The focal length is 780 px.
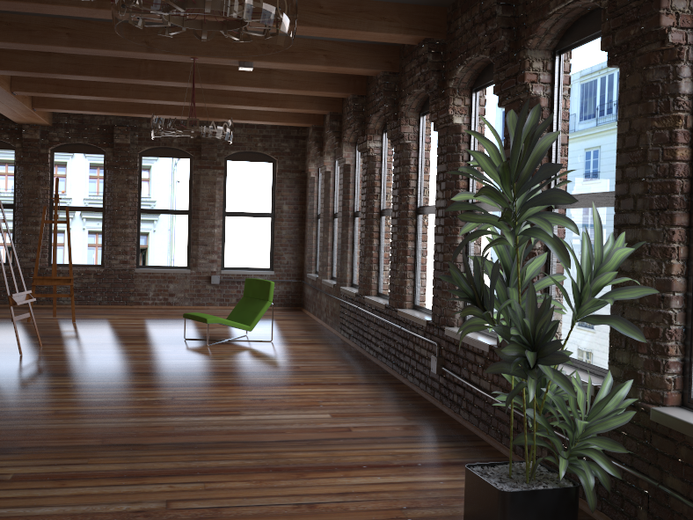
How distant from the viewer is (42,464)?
4.77 meters

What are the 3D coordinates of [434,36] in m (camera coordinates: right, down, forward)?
(0.74, -1.89, 6.54)

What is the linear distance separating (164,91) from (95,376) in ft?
14.4

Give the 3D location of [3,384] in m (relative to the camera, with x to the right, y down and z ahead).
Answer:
(-3.07, 1.12, 7.00)

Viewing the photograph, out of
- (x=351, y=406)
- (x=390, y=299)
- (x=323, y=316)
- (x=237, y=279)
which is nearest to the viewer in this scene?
(x=351, y=406)

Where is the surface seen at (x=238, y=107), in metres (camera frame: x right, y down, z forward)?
(-1.49, -2.11, 10.76)

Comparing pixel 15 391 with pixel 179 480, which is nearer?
pixel 179 480

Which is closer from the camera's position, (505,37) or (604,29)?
(604,29)

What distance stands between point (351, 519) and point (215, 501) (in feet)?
2.48

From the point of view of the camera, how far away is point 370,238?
31.0ft

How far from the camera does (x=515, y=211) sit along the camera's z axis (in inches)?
141

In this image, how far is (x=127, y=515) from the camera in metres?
3.98

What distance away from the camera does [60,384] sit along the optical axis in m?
7.08

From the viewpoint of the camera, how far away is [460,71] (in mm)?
6287

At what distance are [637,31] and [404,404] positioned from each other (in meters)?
3.87

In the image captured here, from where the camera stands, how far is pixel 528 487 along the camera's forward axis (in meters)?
3.70

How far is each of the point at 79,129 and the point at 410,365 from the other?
8.39 m

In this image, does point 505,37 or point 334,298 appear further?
point 334,298

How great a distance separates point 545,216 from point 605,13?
4.32 ft

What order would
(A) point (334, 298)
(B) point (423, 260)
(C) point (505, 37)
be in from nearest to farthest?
(C) point (505, 37) < (B) point (423, 260) < (A) point (334, 298)

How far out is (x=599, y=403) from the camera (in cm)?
368

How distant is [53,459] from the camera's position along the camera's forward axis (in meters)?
4.87

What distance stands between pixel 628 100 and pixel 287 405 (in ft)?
12.6
